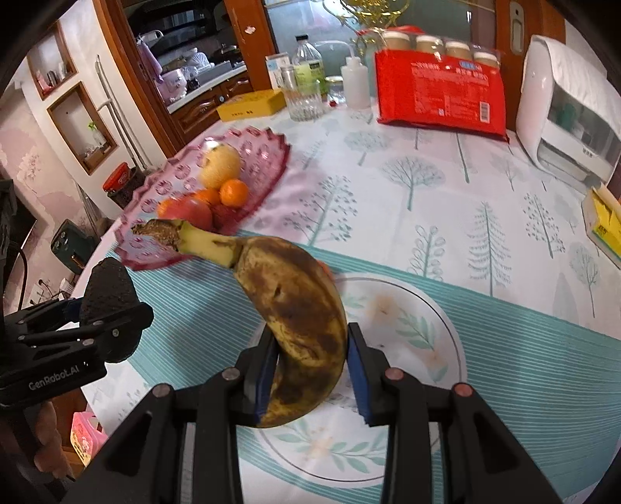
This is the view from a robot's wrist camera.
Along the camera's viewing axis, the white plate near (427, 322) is 19.8 centimetres out.
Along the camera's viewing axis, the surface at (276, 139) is 29.0 centimetres out.
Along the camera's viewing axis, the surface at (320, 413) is 17.4 centimetres out.
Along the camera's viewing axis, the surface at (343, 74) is 40.6 centimetres out.
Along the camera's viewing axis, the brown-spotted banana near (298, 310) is 9.9 centimetres out.
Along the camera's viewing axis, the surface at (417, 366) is 17.9 centimetres out.
